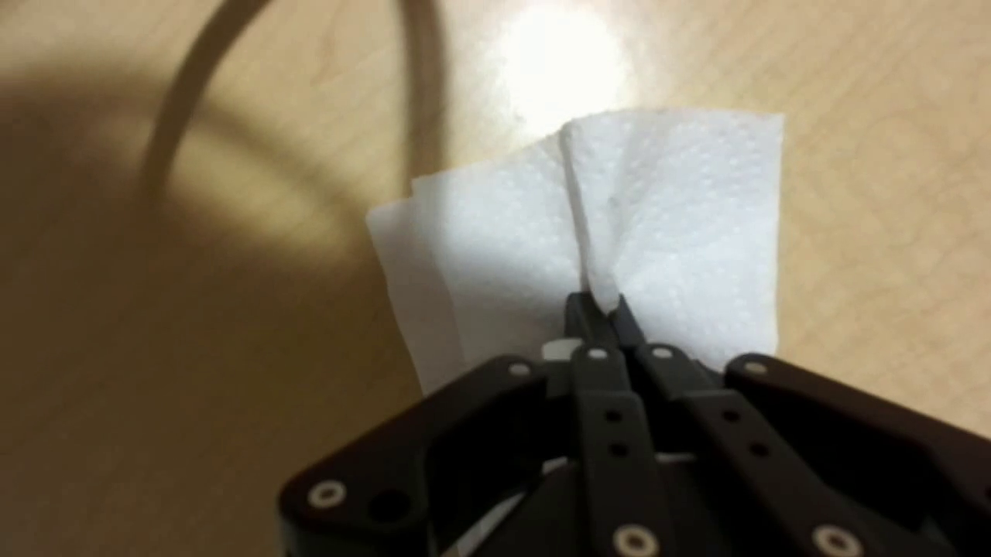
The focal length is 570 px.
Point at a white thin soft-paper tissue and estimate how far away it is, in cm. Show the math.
Pixel: (624, 210)
Edges: (383, 263), (776, 231)
Apparent size = √((776 − 383)² + (263 − 231)²) = 394 px
True size ≈ 12.1 cm
Distance = focal length × true size ÷ apparent size = 570 × 12.1 ÷ 394 = 17.5 cm
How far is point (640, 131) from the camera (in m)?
0.164
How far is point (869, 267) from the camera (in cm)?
17.0
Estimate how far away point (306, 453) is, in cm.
18.4
